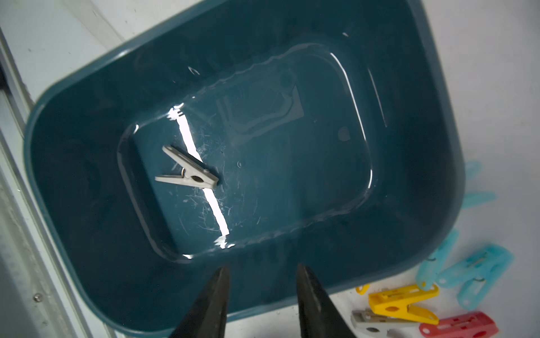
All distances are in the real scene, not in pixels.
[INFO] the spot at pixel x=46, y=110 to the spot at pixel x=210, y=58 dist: 10.6 cm
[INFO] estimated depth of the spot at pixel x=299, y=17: 12.3 cm
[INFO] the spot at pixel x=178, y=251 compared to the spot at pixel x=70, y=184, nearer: The spot at pixel x=70, y=184
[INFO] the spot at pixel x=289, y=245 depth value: 16.4 cm
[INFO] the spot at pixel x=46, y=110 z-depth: 11.6 cm
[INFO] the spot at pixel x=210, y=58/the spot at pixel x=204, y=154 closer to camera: The spot at pixel x=210, y=58
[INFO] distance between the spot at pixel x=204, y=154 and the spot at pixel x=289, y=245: 10.6 cm
